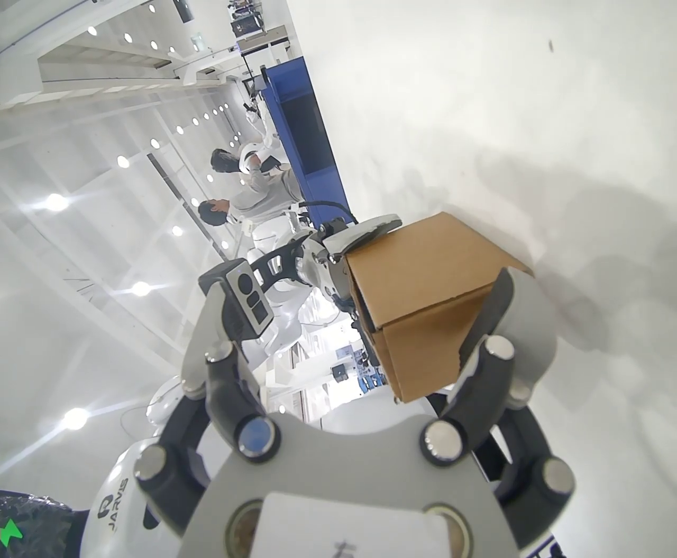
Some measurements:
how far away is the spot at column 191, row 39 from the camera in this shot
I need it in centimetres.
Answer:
about 532.9 centimetres
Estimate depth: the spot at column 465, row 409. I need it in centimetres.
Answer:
about 6.1 centimetres
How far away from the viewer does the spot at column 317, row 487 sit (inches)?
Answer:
about 1.9 inches
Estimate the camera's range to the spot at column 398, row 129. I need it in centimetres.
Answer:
about 21.8 centimetres
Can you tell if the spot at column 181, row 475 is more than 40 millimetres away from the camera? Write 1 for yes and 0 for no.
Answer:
1
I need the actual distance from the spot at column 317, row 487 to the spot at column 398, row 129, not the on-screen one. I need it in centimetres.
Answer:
about 24.1 centimetres
